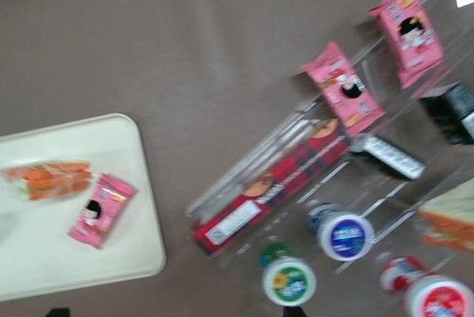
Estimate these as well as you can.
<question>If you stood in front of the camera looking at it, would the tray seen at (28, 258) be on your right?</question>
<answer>yes</answer>
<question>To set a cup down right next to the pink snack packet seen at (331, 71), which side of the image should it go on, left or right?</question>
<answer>right</answer>
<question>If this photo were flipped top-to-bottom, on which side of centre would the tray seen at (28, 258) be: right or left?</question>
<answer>left</answer>
